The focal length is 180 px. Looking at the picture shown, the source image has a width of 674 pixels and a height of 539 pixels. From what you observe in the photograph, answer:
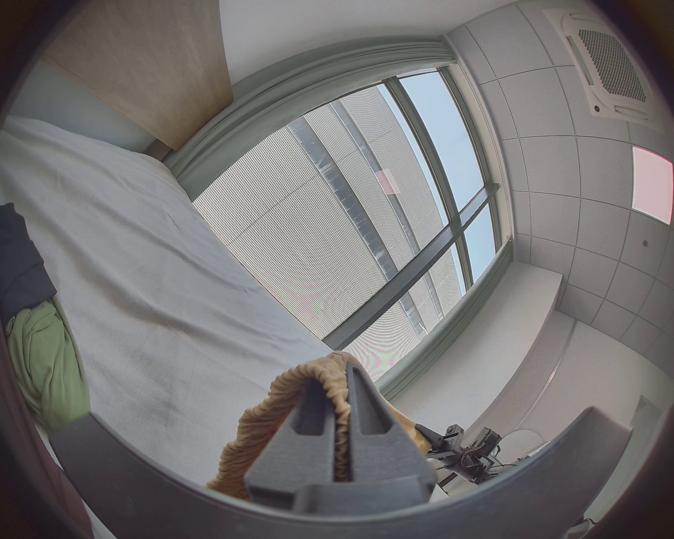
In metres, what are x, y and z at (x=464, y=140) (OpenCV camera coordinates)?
(1.400, -1.416, 1.466)

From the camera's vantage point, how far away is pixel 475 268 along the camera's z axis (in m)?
1.958

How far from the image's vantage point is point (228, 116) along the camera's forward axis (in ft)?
2.079

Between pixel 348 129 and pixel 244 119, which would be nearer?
pixel 244 119

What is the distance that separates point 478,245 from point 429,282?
1029 millimetres

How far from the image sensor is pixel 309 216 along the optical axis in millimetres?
1110

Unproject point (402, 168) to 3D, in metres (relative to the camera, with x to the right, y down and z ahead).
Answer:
(0.514, -0.796, 1.269)

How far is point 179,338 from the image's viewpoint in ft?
0.816

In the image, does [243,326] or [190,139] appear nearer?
[243,326]

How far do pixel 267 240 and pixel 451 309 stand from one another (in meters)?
1.927

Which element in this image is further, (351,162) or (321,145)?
(351,162)

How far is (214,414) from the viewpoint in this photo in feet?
0.663

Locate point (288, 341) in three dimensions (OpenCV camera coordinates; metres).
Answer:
(-0.199, 0.295, 0.712)

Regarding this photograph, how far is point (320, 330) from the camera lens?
4.582 feet

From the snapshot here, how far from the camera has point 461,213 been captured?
165.8 centimetres

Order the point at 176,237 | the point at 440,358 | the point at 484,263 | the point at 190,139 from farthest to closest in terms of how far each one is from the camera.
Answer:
the point at 484,263, the point at 440,358, the point at 190,139, the point at 176,237

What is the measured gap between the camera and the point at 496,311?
1.789 m

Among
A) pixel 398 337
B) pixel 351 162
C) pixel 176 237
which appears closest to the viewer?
pixel 176 237

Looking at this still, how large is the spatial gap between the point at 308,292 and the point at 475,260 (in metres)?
2.035

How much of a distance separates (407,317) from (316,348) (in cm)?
98.8

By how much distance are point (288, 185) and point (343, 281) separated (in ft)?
2.492

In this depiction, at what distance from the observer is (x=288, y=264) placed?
3.760 ft

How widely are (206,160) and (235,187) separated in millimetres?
231
